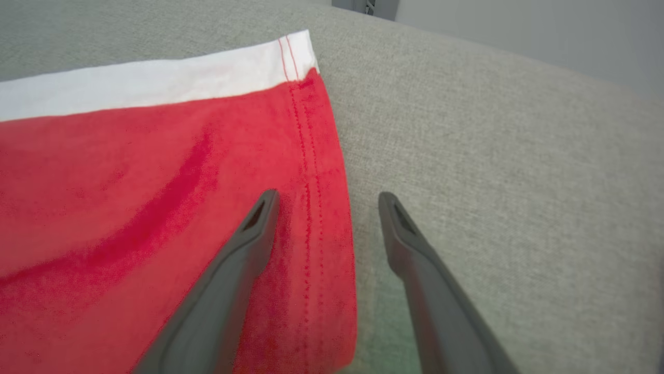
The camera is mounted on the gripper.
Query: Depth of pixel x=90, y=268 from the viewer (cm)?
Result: About 11 cm.
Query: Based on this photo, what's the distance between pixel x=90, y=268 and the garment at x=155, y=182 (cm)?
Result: About 5 cm.
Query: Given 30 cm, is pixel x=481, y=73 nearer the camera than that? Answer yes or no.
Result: Yes.
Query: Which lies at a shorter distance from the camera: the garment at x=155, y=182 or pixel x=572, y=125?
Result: The garment at x=155, y=182.
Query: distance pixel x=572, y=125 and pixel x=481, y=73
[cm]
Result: About 7 cm.
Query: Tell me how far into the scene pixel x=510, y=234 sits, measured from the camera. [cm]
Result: About 12 cm.
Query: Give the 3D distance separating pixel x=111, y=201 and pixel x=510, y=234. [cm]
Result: About 19 cm.
